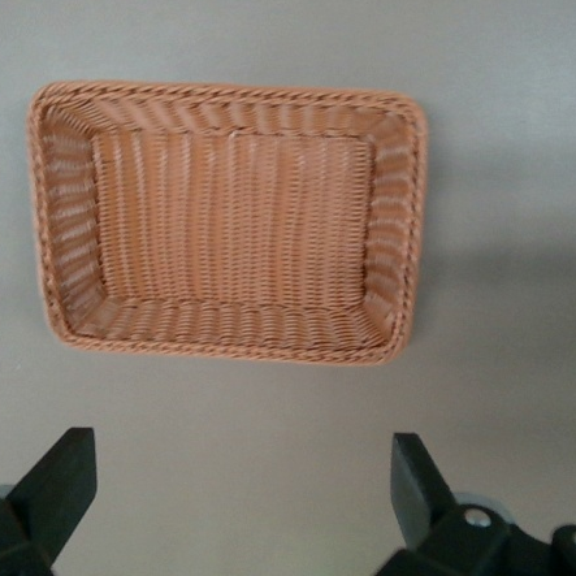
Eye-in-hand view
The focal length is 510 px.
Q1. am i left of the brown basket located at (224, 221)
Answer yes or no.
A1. no

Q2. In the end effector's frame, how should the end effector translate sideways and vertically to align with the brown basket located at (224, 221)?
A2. The gripper should go 42 millimetres left and 80 millimetres up.

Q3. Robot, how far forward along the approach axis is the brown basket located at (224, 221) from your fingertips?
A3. Looks like 350 millimetres.

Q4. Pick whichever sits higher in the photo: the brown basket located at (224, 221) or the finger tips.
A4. In the photo, the brown basket located at (224, 221) appears higher than the finger tips.

